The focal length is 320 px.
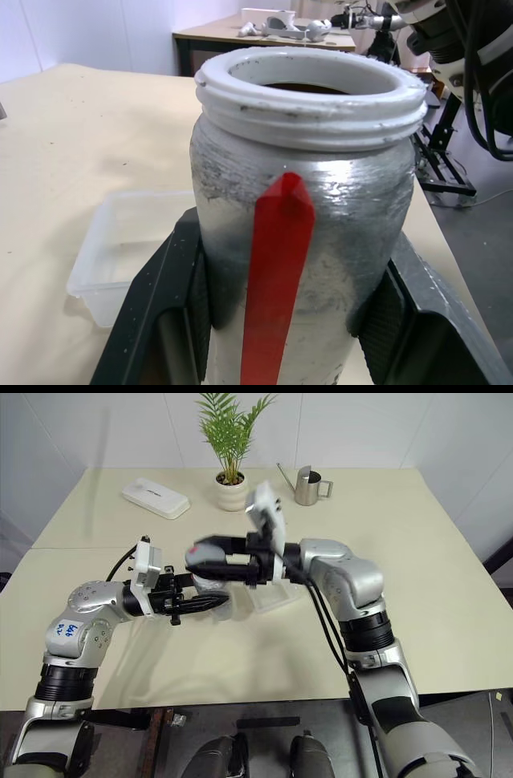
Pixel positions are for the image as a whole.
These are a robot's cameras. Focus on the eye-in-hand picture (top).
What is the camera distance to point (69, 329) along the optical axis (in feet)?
0.70

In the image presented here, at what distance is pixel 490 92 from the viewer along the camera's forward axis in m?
0.23

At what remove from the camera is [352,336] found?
0.245 feet

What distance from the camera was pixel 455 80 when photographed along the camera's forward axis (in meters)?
0.25

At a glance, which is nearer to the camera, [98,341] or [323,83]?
[323,83]

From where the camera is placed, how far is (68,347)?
20.5 centimetres

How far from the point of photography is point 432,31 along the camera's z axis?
0.23 m

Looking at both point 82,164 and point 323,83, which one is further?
point 82,164

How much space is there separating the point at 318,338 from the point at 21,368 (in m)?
0.22

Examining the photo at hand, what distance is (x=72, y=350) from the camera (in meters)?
0.20

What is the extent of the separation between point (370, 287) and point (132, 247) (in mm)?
252

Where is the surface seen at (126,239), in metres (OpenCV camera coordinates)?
(-0.118, 0.042, 0.287)

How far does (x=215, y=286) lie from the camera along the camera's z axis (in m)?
0.07

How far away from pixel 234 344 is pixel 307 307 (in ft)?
0.07

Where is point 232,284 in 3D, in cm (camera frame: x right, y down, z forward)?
(-0.5, 1.9, 6.5)

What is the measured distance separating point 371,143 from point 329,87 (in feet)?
0.08

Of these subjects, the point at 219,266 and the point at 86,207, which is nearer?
the point at 219,266
